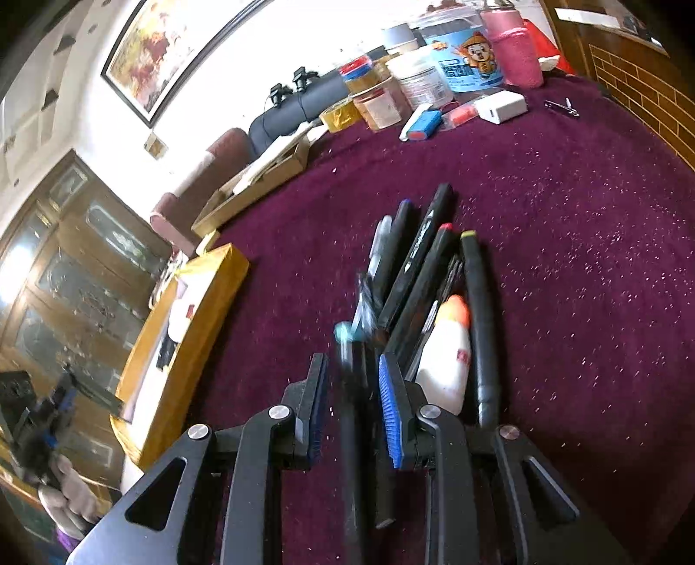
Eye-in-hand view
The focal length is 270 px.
Estimate depth: the spot at (155,353).
1. 38 centimetres 2. 23 centimetres
Answer: 1
how far away is the spot at (135,403) from the camera in this shot
1. 33 centimetres 2. 17 centimetres
Answer: 1
Between the spot at (236,277) and the spot at (285,111), which is at greater depth?
1. the spot at (236,277) 2. the spot at (285,111)
Answer: 2
